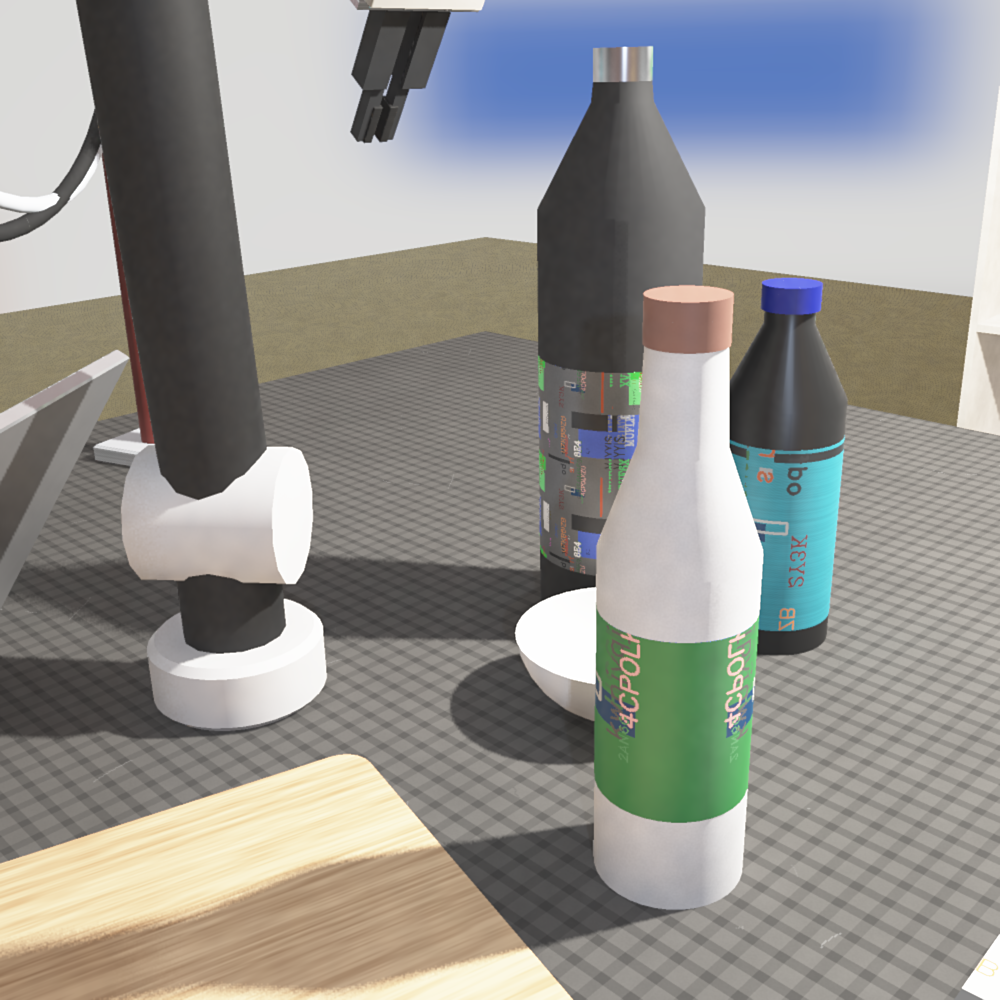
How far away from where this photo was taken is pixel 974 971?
1.330 ft

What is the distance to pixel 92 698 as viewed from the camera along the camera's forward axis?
596 millimetres

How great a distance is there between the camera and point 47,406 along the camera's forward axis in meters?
0.517

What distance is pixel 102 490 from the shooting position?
2.931ft

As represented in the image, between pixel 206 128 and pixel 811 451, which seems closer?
pixel 206 128

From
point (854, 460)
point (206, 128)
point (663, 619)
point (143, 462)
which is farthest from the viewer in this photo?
point (854, 460)

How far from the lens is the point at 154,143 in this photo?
46.5 centimetres

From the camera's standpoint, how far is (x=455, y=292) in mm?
4874

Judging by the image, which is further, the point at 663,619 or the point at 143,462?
the point at 143,462

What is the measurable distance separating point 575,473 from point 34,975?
1.132ft

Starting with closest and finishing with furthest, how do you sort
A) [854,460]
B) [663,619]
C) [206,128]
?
1. [663,619]
2. [206,128]
3. [854,460]

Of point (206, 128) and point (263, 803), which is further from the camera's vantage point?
point (263, 803)

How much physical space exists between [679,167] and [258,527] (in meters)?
0.275

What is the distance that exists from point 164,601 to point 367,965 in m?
0.347

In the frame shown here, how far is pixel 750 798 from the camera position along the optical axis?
50.4 cm

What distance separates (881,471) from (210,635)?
0.560 metres

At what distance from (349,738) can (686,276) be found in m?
0.286

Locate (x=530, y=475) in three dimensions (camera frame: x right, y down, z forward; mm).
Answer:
(24, -19, 905)

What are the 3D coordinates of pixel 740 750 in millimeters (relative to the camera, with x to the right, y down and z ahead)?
(89, 93, 425)

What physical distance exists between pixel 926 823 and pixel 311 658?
0.297 m

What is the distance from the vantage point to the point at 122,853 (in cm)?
47.6

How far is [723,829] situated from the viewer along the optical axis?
1.416ft

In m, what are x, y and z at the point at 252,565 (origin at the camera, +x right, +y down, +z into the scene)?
(-0.117, 0.031, 0.540)
